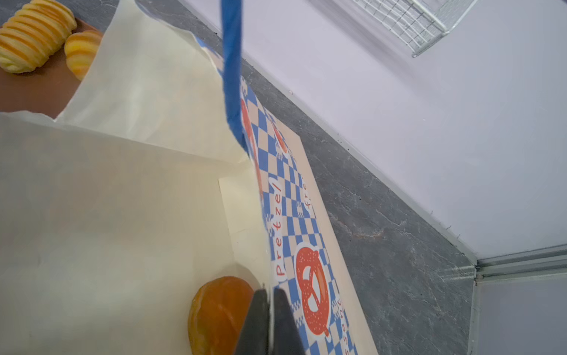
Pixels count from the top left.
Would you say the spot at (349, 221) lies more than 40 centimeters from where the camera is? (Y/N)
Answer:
Y.
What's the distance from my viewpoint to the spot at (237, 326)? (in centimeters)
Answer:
Around 7.6 centimeters.
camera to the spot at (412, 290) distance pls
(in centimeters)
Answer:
Around 48.1 centimeters.
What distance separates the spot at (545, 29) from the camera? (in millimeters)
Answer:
Around 336 millimeters.
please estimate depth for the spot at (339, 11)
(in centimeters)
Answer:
Around 43.5 centimeters.
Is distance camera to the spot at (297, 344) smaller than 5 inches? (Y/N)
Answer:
Y.
